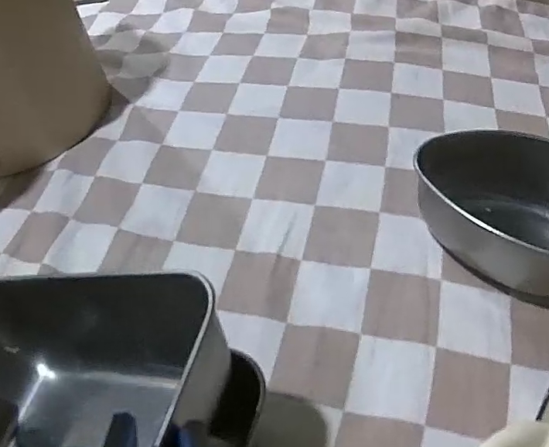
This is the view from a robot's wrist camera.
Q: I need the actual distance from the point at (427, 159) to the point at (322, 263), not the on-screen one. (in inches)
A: 3.2
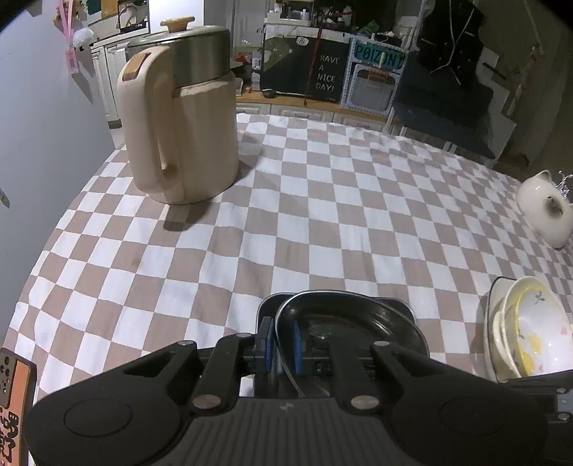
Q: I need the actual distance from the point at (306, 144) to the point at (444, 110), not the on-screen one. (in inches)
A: 69.8
